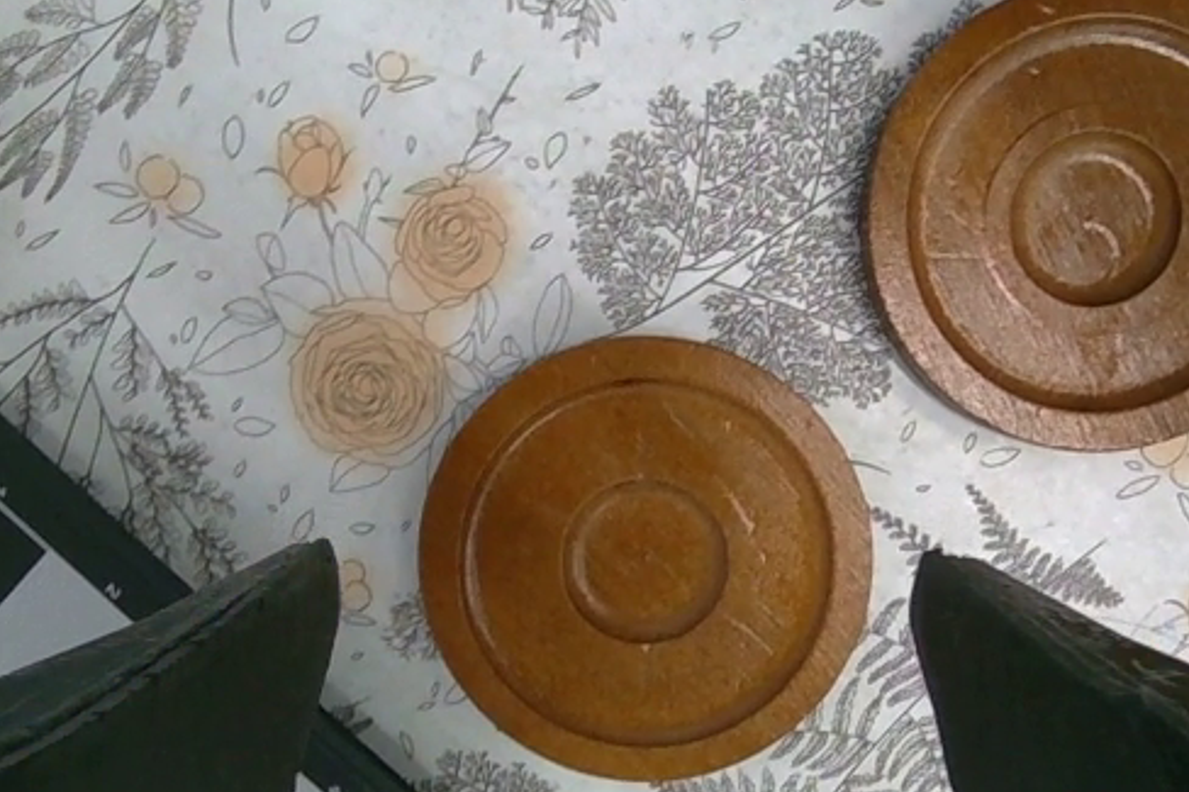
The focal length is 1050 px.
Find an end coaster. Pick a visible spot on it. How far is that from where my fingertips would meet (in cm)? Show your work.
Where the fingertips would meet: pixel (623, 582), depth: about 14.9 cm
End coaster: pixel (644, 534), depth: about 25.6 cm
Ahead = object depth - fingertip depth = 25.6 - 14.9 = 10.7 cm
Right of the fingertips: about 0.4 cm
Down from the fingertips: about 0.2 cm
Straight-line distance = sqrt(ahead^2 + right^2 + down^2) = sqrt(10.7^2 + 0.4^2 + 0.2^2) = 10.7 cm
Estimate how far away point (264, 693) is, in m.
0.12
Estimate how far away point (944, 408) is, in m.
0.26
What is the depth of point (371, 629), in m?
0.27
